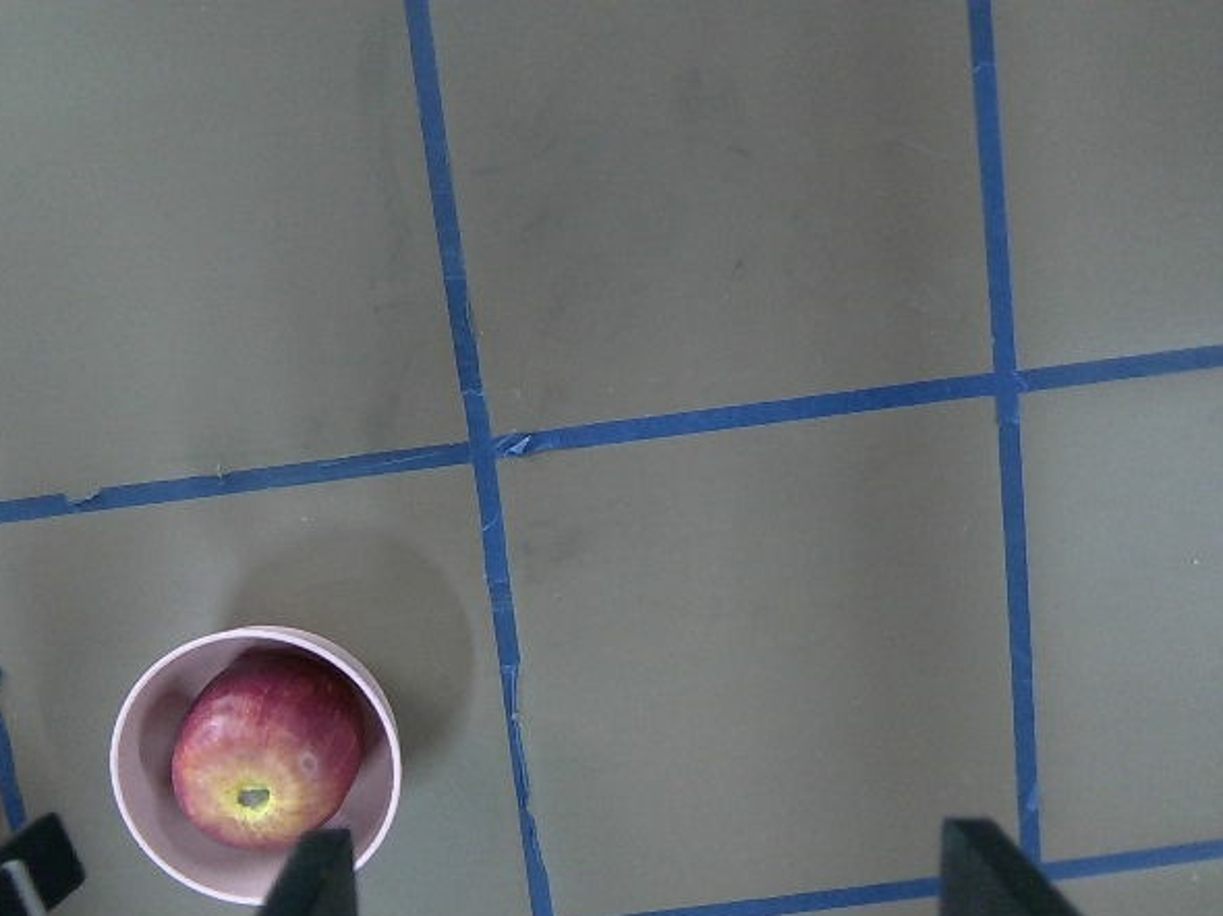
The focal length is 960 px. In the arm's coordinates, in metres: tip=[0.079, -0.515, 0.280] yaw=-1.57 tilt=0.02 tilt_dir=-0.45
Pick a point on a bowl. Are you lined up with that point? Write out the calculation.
Bowl: at (214, 869)
Where the gripper would land: (595, 577)
Offset right in the picture: about -0.166 m
Offset up in the picture: about -0.117 m
Picture right, in the arm's axes = (cos(yaw), sin(yaw)) = (cos(-1.57), sin(-1.57)) = (0.001, -1.000)
Picture up, in the arm's axes = (-sin(yaw), cos(yaw)) = (1.000, 0.001)
Move = offset right * picture right + offset up * picture up = -0.166 * (0.001, -1.000) + (-0.117) * (1.000, 0.001) = (-0.117, 0.166) m
New position = tip + move = (0.079, -0.515) + (-0.117, 0.166) = (-0.038, -0.349) m
Length of the move = sqrt((-0.117)^2 + 0.166^2) = 0.203 m
Lined up (within 0.02 m)? 0.203 >= 0.02, so no
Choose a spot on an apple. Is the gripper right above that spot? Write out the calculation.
Apple: at (268, 747)
Where the gripper would land: (595, 577)
Offset right in the picture: about -0.131 m
Offset up in the picture: about -0.054 m
Picture right, in the arm's axes = (cos(yaw), sin(yaw)) = (cos(-1.57), sin(-1.57)) = (0.001, -1.000)
Picture up, in the arm's axes = (-sin(yaw), cos(yaw)) = (1.000, 0.001)
Move = offset right * picture right + offset up * picture up = -0.131 * (0.001, -1.000) + (-0.054) * (1.000, 0.001) = (-0.054, 0.131) m
New position = tip + move = (0.079, -0.515) + (-0.054, 0.131) = (0.025, -0.384) m
Length of the move = sqrt((-0.054)^2 + 0.131^2) = 0.142 m
Lined up (within 0.02 m)? 0.142 >= 0.02, so no
